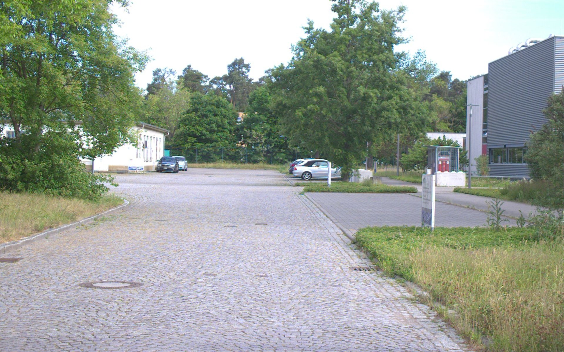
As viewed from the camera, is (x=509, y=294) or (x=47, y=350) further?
(x=509, y=294)

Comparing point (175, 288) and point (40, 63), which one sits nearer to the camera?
point (175, 288)

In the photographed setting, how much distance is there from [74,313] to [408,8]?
159ft

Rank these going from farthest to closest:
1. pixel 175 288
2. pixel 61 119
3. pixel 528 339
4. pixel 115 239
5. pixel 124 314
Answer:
pixel 61 119
pixel 115 239
pixel 175 288
pixel 124 314
pixel 528 339

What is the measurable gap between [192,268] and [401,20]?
4400 cm

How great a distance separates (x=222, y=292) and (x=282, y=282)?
58.4 inches

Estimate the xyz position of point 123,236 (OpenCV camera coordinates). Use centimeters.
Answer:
(-316, 128, 2023)

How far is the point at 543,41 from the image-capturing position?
67.8 meters

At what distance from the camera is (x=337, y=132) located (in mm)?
59740

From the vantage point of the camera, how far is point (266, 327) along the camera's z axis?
9348mm

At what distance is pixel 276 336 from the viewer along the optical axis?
884 centimetres

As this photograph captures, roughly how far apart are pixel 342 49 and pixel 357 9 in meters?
2.87

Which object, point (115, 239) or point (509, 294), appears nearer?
point (509, 294)

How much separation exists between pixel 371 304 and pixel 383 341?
2.50 m

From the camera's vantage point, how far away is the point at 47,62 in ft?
87.8

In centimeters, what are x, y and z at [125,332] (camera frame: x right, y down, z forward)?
(-140, 144, 910)

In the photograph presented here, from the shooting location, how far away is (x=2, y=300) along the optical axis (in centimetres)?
1102

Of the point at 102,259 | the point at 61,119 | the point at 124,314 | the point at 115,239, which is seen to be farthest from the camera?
the point at 61,119

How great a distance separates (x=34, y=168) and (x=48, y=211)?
5660 mm

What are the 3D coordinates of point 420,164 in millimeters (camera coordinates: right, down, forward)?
(9947, -543, 71238)

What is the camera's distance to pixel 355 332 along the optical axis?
9.07 m

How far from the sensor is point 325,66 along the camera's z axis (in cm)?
5403

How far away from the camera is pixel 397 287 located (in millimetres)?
12968
